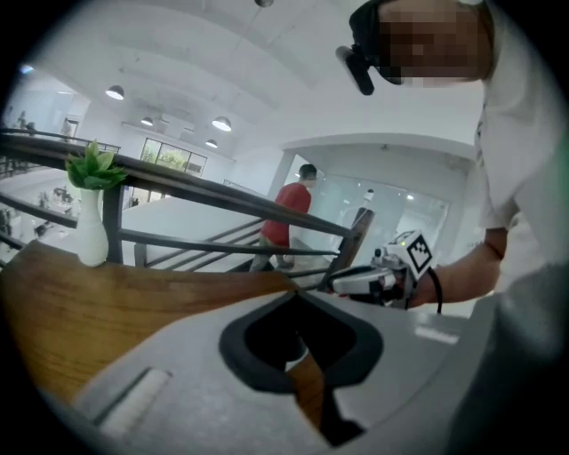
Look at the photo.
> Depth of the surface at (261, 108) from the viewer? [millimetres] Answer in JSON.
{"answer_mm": 3631}
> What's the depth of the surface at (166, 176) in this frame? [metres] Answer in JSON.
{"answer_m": 0.306}
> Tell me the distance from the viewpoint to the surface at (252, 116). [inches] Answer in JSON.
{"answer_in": 165.1}
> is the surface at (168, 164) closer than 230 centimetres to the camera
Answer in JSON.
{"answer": false}
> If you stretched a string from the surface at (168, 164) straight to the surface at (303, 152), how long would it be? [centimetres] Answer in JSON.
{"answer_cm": 697.9}
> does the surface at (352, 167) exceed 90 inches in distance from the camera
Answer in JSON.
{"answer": true}
